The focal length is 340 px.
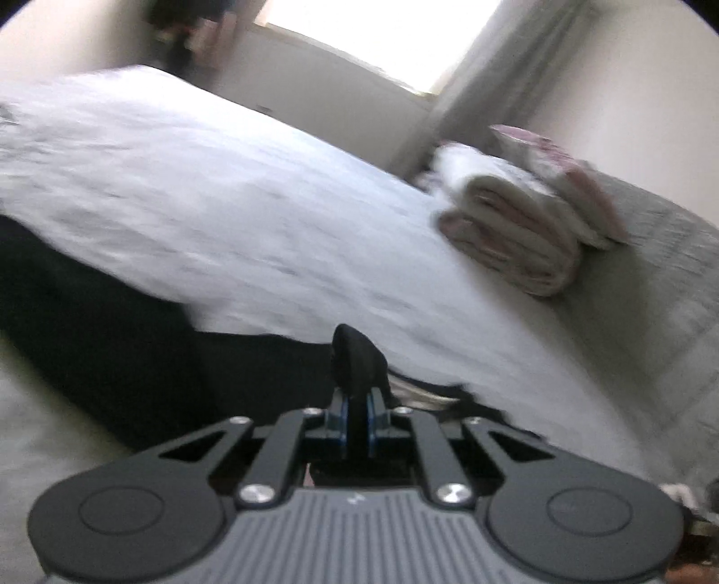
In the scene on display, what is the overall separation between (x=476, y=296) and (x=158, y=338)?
65.2 cm

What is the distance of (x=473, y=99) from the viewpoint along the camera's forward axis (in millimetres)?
1830

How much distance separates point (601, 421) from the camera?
1.901ft

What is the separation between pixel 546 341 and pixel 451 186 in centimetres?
54.0

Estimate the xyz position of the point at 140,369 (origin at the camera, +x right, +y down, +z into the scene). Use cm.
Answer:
(-16.0, 3.9, 21.3)

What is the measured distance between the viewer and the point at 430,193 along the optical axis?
4.100 ft

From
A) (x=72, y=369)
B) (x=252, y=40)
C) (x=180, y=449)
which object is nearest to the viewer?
(x=180, y=449)

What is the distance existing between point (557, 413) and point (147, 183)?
2.559 feet

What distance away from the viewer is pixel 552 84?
171.6cm

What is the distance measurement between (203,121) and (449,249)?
79.4 centimetres

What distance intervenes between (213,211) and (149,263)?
0.548 feet

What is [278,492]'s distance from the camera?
2.36 inches

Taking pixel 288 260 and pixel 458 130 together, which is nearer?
pixel 288 260

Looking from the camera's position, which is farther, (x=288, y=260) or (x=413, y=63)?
(x=413, y=63)

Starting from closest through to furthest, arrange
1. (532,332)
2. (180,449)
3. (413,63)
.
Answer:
(180,449) → (532,332) → (413,63)

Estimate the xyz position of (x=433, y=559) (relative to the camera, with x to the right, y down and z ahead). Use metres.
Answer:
(0.012, 0.038, 0.042)

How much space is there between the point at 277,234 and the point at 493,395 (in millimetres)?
394

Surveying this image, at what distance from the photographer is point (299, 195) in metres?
0.647

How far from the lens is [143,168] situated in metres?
0.426

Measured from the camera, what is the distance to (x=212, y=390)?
0.768ft

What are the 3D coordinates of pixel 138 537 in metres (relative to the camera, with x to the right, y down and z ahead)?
(-0.038, 0.039, 0.040)

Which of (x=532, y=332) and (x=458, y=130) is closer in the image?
(x=532, y=332)

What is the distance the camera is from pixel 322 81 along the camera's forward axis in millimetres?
1909
